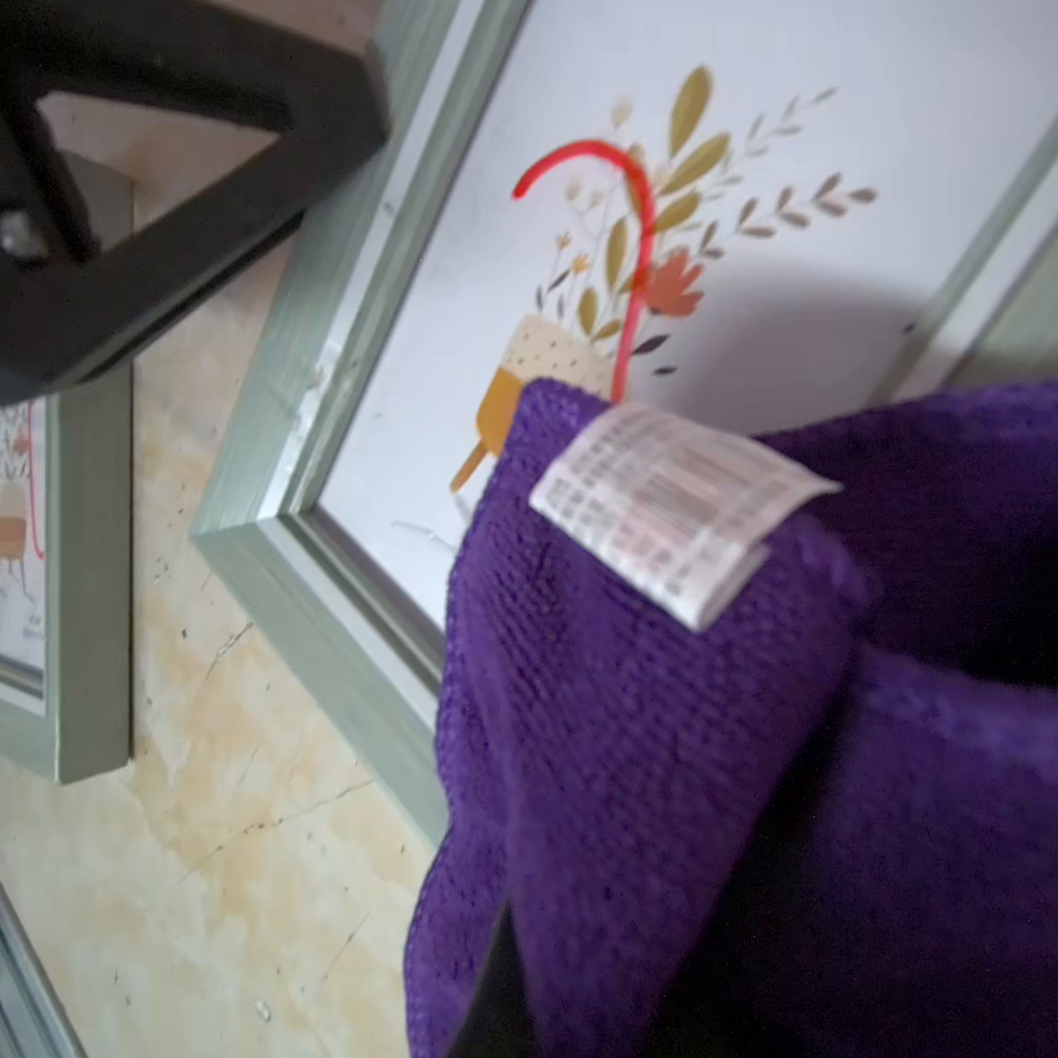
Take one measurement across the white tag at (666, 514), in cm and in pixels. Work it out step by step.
Physical span ~ 2.2 cm
Opposite edges: (620, 574), (729, 433)
Apparent span = sqrt((729 - 620)**2 + (574 - 433)**2) = 178 px
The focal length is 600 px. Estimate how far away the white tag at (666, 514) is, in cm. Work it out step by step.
Depth = focal length * physical span / apparent span = 600 * 2.2 / 178 = 7.4 cm
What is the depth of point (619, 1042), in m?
0.061
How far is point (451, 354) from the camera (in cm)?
13.9
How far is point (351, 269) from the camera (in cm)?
14.0
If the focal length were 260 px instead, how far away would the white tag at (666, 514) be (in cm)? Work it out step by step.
Depth = focal length * physical span / apparent span = 260 * 2.2 / 178 = 3.2 cm
